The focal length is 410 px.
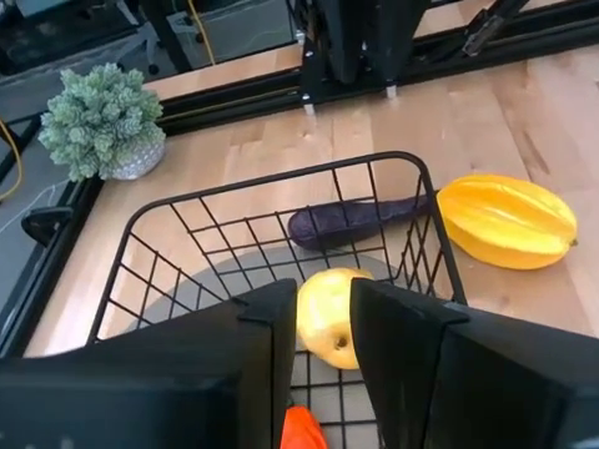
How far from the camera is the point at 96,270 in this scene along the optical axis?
48.3 centimetres

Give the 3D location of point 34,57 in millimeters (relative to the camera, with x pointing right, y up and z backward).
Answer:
(-2171, 1363, -3220)

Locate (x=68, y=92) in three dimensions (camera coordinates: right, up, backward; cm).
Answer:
(-28.2, 16.0, -48.1)

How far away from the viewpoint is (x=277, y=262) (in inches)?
16.39

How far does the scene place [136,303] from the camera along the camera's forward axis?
0.43m

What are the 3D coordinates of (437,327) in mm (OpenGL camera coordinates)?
(21, -16, -64)

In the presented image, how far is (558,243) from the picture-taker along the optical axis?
0.30 meters

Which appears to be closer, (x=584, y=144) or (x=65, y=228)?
(x=584, y=144)

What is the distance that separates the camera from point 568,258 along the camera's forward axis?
339 millimetres

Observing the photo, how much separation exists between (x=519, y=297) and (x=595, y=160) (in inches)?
6.83

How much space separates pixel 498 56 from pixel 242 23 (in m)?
2.65

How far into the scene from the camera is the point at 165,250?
0.47 meters

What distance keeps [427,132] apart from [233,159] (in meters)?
0.25

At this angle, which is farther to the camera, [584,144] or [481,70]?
[481,70]

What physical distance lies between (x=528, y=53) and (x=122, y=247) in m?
0.52

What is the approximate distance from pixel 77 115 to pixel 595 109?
1.904ft

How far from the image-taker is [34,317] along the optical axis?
45.0 cm

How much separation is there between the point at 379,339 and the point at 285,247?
13.54 inches

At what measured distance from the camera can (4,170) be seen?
2411mm

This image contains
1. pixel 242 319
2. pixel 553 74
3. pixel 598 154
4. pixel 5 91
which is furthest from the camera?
pixel 5 91

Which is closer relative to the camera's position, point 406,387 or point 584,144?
point 406,387

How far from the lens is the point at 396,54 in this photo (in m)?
0.28

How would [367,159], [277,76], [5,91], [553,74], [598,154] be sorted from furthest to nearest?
[5,91] > [277,76] > [553,74] > [598,154] > [367,159]
